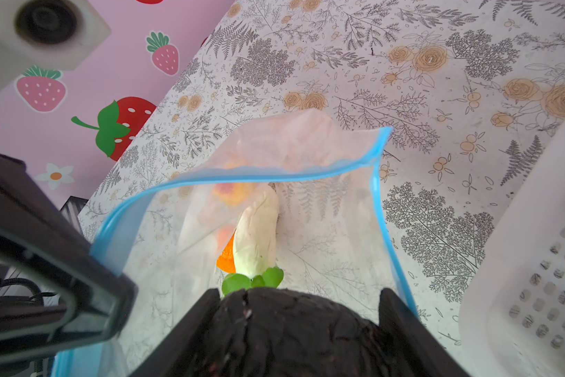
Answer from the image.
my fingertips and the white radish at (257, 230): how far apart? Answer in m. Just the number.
0.170

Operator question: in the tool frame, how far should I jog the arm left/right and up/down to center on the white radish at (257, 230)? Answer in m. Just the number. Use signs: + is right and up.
(-0.045, -0.084)

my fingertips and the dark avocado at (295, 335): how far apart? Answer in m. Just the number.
0.024

